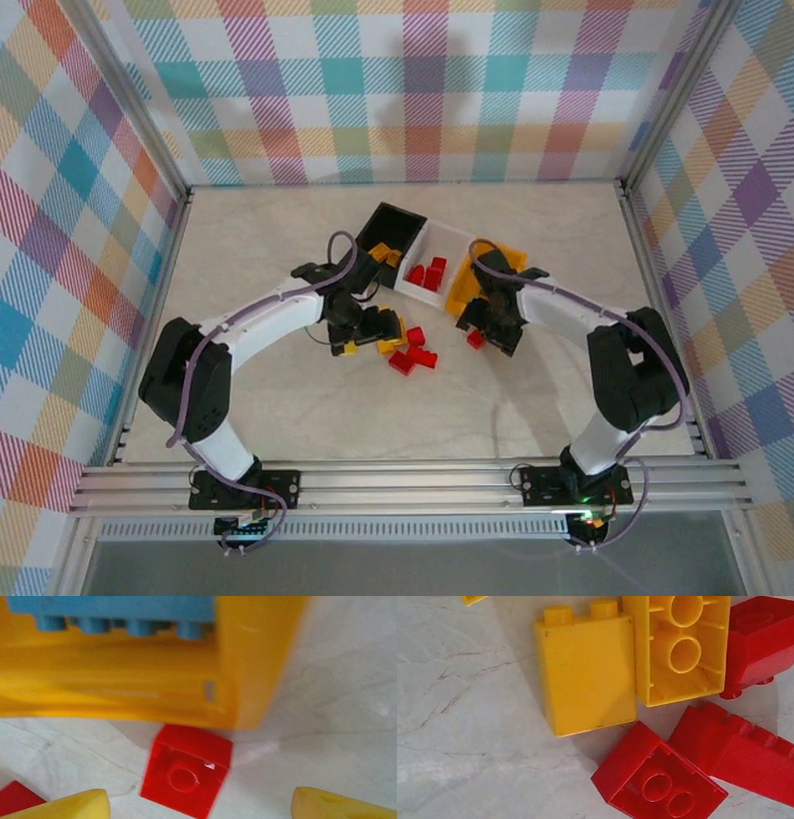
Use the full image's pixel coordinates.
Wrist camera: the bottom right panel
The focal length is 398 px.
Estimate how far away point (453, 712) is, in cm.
14.0
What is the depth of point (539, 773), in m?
0.161
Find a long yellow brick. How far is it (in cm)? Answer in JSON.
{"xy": [678, 598], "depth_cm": 13.0}
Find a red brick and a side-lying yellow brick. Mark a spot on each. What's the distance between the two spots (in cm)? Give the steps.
Red brick: pixel (769, 644), depth ~ 13.3 cm
Side-lying yellow brick: pixel (585, 679), depth ~ 13.4 cm
Offset in the image plane ~ 6.3 cm
Depth offset = 13.4 - 13.3 = 0.1 cm
Distance = sqrt(offset in the image plane**2 + depth offset**2) = sqrt(6.3**2 + 0.1**2) = 6.3 cm
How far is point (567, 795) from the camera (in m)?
0.170
